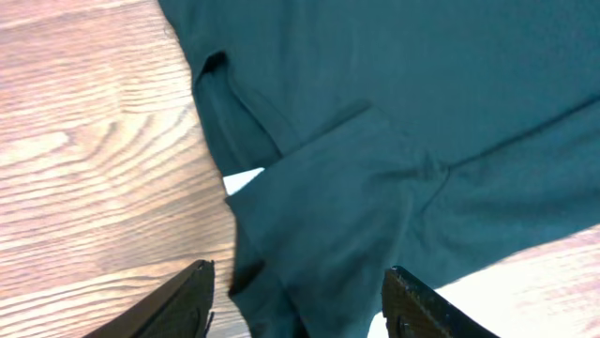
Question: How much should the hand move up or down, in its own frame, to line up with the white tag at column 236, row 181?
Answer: 45 mm down

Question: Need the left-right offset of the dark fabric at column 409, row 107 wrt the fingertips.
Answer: 94 mm to the right

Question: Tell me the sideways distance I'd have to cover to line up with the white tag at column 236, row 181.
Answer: 52 mm to the left

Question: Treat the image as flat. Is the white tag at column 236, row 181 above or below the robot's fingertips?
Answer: above

